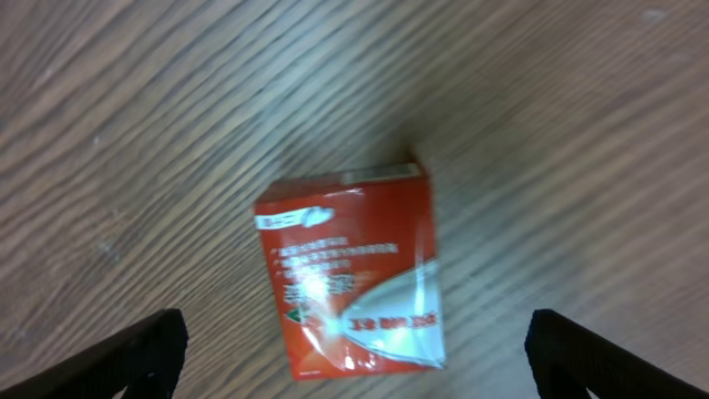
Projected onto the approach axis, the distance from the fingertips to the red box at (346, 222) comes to 53 millimeters.
